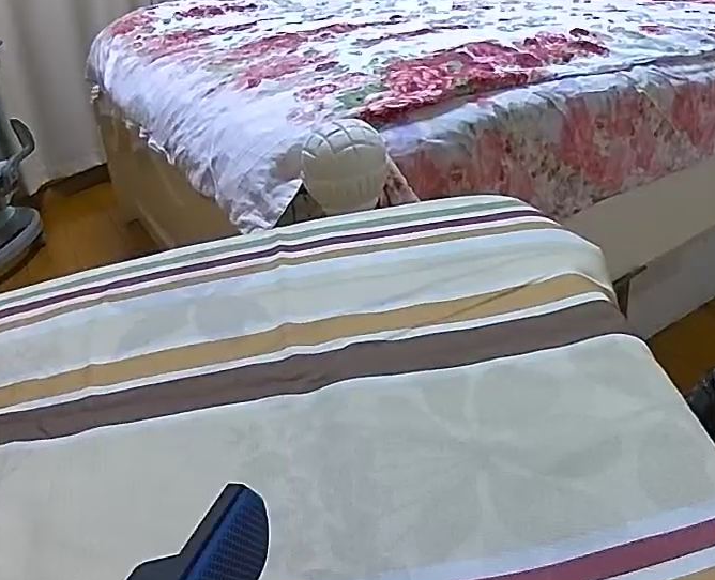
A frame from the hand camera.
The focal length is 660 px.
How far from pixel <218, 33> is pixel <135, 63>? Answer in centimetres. Approximately 28.7 centimetres.
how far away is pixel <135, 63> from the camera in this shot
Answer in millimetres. Approximately 1480 millimetres.
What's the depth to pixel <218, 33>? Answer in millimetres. Approximately 1668 millimetres.
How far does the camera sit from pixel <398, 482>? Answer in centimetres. Approximately 25.6 centimetres.
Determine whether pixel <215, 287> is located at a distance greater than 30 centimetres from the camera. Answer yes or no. Yes.
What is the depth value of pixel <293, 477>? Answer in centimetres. Approximately 26.8 centimetres.
